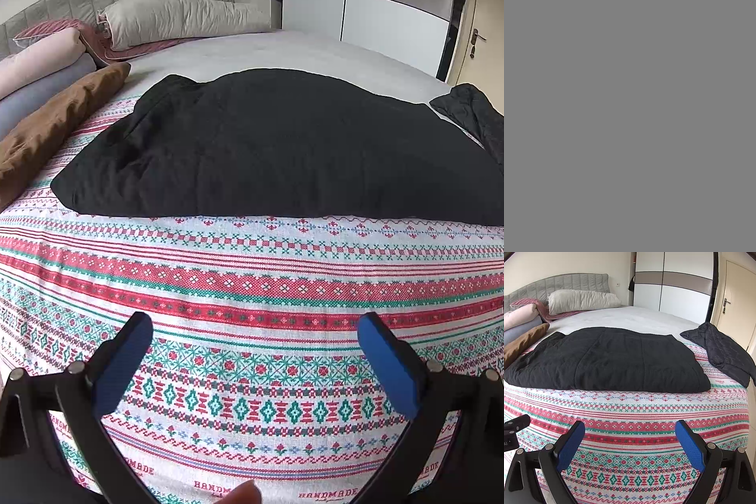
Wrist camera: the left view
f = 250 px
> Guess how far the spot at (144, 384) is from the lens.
About 16 centimetres from the camera.
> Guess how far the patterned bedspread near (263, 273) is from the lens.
About 22 centimetres from the camera.
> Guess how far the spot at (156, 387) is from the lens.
About 16 centimetres from the camera.
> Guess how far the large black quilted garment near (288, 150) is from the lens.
About 26 centimetres from the camera.
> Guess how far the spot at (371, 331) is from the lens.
About 9 centimetres from the camera.
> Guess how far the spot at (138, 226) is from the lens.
About 24 centimetres from the camera.
